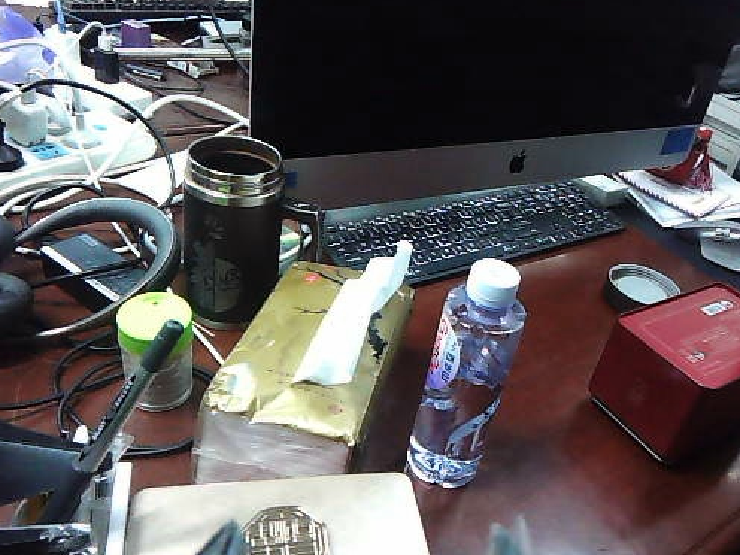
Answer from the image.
If your eyes travel down the frame, which of the gold medallion or the tissue pack is the final one they meet? The gold medallion.
Is it true that the part of the pen holder at (109,534) is anywhere but the left half of the image? No.
If a tool sits on the right side of the tissue pack in the camera's view and pushes it sideways, will the tissue pack move away from the gripper? Yes.
Cutting the print down the middle and keeping only the left piece, would you still have most of the pen holder at (109,534)? Yes.
